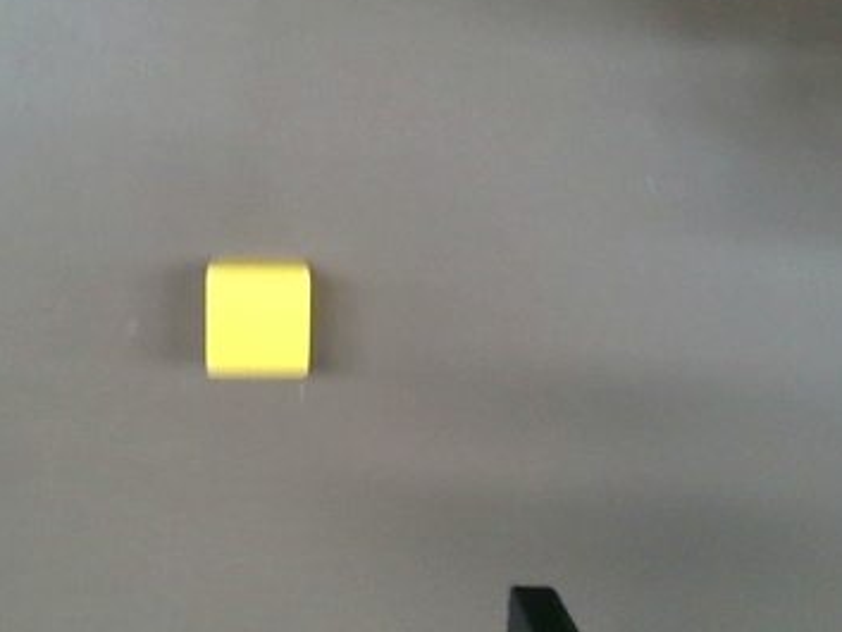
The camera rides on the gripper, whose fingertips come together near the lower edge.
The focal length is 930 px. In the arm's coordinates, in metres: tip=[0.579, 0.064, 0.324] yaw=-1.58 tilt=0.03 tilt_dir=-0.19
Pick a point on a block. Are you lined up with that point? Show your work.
Block: at (256, 299)
Where the gripper would land: (275, 345)
Offset right in the image ≈ -0.009 m
Offset up in the image ≈ 0.023 m
Image right, in the arm's axes = (cos(yaw), sin(yaw)) = (cos(-1.58), sin(-1.58)) = (-0.009, -1.000)
Image up, in the arm's axes = (-sin(yaw), cos(yaw)) = (1.000, -0.009)
Move = offset right * image right + offset up * image up = -0.009 * (-0.009, -1.000) + 0.023 * (1.000, -0.009) = (0.023, 0.009) m
Target = tip + move = (0.579, 0.064) + (0.023, 0.009) = (0.602, 0.073) m
Distance to move = sqrt(0.023^2 + 0.009^2) = 0.025 m
Lined up (within 0.02 m)? 0.025 >= 0.02, so no
